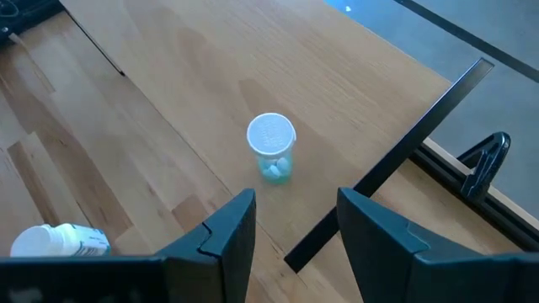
Prompt: To shrink the gap between the white bottle @ (68,239) and the white cap @ (270,130), which way in the picture should the white bottle @ (68,239) be slid, left or right?
Response: right

Prompt: Swinging the camera right or left: which one points it more at the white bottle @ (68,239)?
Response: left

Prompt: If I tell someone to run a cable straight from the camera to one object, which needs less cable, the white cap @ (270,130) or the white bottle @ (68,239)?
Response: the white cap

